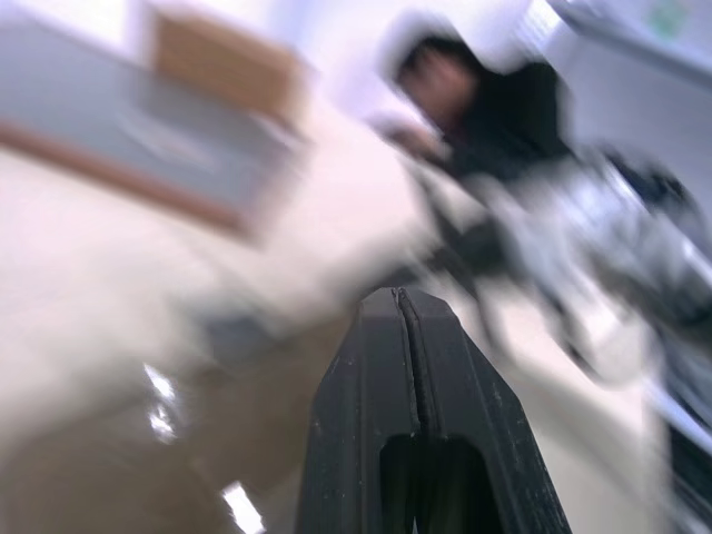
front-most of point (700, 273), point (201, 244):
point (700, 273)
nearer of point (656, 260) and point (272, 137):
point (656, 260)
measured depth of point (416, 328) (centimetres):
7.4
